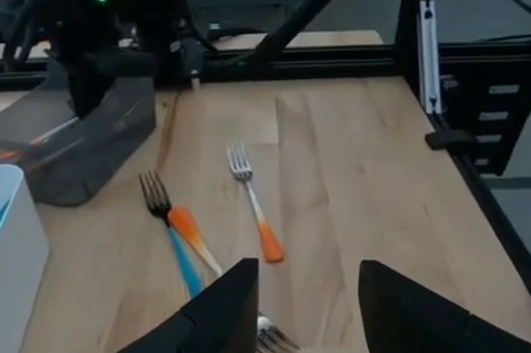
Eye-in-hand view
1. How far away does the orange-handled fork at 238,159 sit from the point where this was shot? No need to be exact.
About 0.49m
2. In this picture, the orange-handled fork at 238,159 is left of the gripper or right?
Left
